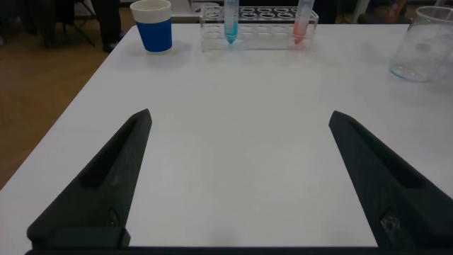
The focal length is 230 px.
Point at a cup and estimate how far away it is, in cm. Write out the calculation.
Position in the image: (151, 10)
Edge pixels: (137, 26), (170, 26)
Size in pixels = 170 - 137 = 33 px
True size ≈ 6.3 cm
Distance from the camera = focal length * true size / size in pixels = 230 * 6.3 / 33 = 43.9 cm
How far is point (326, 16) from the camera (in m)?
1.20
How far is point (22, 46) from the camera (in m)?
2.15
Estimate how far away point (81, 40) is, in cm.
226.8
